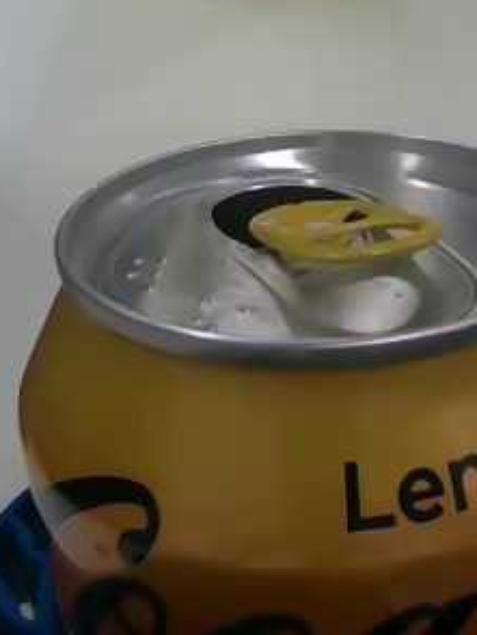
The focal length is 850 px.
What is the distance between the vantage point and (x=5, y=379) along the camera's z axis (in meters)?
0.28

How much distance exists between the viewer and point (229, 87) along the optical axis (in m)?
0.37

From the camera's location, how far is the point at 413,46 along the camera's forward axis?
1.285 ft

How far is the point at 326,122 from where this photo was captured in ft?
1.17

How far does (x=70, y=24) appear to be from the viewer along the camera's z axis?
399 millimetres

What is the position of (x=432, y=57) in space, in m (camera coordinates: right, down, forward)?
(0.092, -0.124, 0.386)

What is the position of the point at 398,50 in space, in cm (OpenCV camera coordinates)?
(7.6, -12.8, 38.9)

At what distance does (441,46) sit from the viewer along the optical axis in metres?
0.39

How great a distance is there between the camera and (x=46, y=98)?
1.201ft

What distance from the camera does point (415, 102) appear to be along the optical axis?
1.197 ft

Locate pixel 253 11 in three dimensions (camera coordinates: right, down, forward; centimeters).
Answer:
(0.7, -15.2, 40.7)

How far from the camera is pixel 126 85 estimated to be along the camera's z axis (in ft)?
1.22

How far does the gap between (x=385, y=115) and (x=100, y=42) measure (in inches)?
5.46
